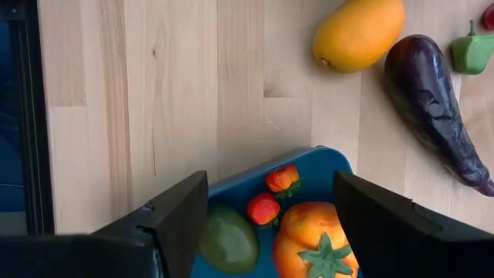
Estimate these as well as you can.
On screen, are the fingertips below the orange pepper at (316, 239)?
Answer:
no
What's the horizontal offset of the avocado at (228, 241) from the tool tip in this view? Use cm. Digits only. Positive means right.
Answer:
-2.6
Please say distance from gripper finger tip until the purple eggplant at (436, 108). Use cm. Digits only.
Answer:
17.9
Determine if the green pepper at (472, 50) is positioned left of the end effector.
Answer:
no
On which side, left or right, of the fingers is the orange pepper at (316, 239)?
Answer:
right
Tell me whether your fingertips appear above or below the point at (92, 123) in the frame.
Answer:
below
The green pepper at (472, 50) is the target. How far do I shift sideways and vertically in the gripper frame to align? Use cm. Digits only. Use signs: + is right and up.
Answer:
18.4, 5.3
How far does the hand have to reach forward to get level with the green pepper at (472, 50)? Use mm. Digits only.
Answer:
131
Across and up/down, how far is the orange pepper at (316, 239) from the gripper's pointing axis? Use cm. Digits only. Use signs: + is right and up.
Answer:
4.6, -8.7
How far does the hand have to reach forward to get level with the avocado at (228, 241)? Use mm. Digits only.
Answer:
76
